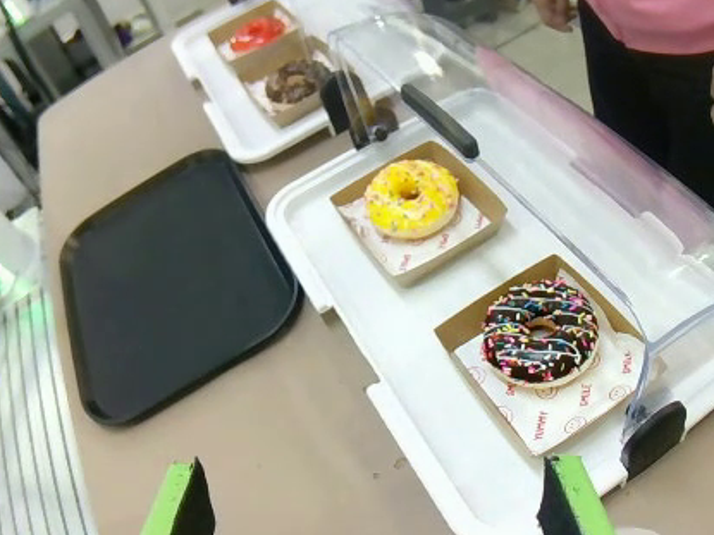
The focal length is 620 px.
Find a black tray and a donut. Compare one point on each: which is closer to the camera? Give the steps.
Black tray: pixel (179, 284), depth: about 66.3 cm
Donut: pixel (542, 324), depth: about 48.4 cm
Depths: 48.4 < 66.3
Answer: donut
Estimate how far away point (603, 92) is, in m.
1.022
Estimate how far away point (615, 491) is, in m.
0.436
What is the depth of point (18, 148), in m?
2.183
